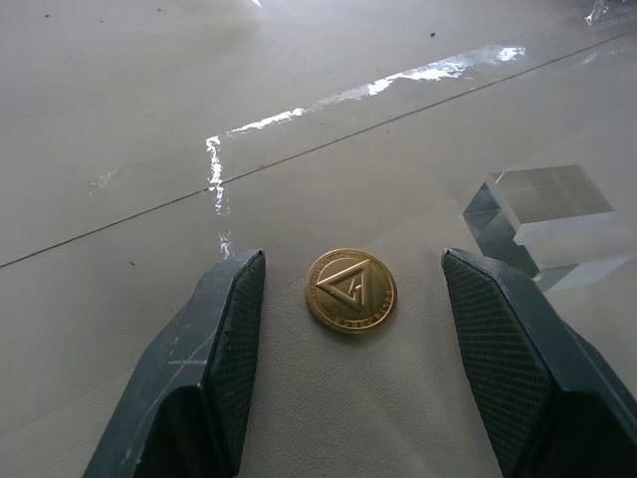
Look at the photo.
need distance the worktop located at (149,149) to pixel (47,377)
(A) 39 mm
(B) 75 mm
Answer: B
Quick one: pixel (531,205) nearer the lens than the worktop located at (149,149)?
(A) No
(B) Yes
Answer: B
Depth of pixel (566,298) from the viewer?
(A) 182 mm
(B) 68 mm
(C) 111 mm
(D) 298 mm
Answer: C
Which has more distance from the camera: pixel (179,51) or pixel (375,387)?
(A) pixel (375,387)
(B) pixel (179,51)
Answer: B
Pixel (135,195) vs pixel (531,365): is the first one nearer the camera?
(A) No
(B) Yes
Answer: A
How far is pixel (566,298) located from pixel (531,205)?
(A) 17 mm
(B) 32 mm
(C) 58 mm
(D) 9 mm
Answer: B
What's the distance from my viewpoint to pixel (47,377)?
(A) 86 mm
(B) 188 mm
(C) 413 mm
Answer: A
